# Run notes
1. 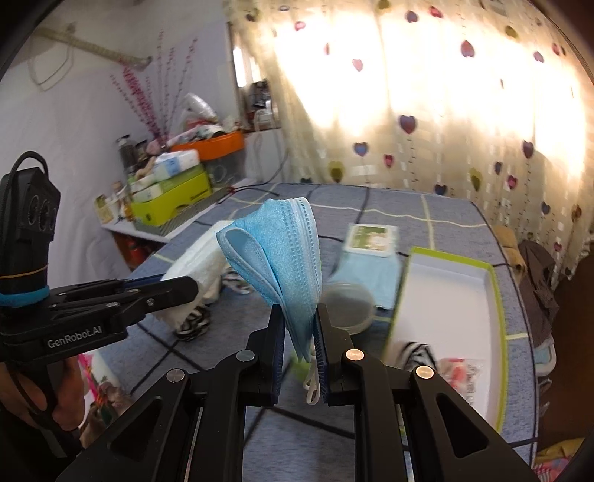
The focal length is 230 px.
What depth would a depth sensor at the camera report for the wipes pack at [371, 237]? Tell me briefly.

About 32.0 cm from the camera.

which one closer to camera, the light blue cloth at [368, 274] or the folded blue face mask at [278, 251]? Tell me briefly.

The folded blue face mask is nearer.

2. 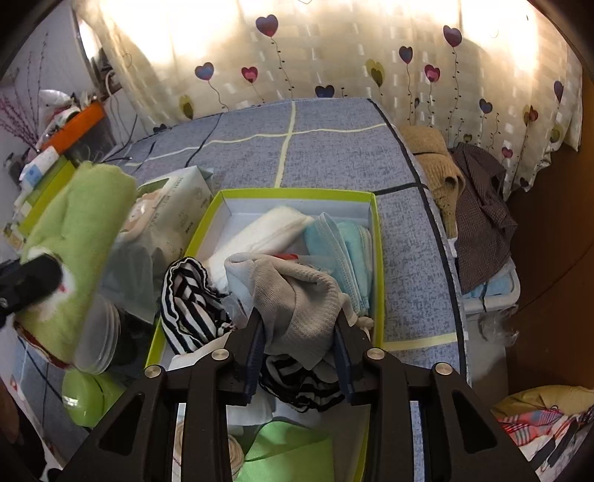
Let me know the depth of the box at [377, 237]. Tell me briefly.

Approximately 16.6 cm.

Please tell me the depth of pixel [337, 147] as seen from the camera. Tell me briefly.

It's 28.8 cm away.

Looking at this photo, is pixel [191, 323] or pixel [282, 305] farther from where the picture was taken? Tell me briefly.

Probably pixel [191, 323].

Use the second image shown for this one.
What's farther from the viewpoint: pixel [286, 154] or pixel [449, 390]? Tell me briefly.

It would be pixel [286, 154].

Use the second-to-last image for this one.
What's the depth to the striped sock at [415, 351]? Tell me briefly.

Estimated at 18.0 cm.

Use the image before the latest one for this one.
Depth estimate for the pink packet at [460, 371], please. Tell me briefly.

Looks like 15.8 cm.

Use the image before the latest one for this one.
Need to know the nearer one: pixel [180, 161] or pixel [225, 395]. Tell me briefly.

Pixel [225, 395] is nearer the lens.

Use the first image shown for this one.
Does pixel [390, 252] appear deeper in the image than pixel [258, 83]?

no

